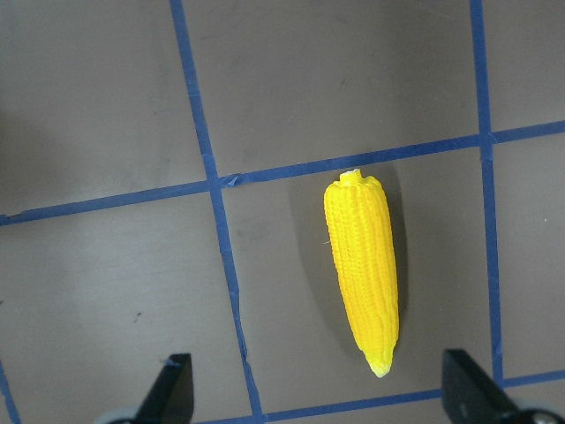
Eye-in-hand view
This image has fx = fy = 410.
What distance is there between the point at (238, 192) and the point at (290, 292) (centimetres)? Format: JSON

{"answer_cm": 10.5}

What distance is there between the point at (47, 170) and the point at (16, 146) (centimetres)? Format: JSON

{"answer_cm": 3.2}

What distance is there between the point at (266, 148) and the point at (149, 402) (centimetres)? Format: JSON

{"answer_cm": 26.1}

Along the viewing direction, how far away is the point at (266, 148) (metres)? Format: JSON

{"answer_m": 0.350}

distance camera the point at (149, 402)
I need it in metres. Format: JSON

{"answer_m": 0.113}

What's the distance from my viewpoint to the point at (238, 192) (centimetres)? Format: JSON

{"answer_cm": 35.9}

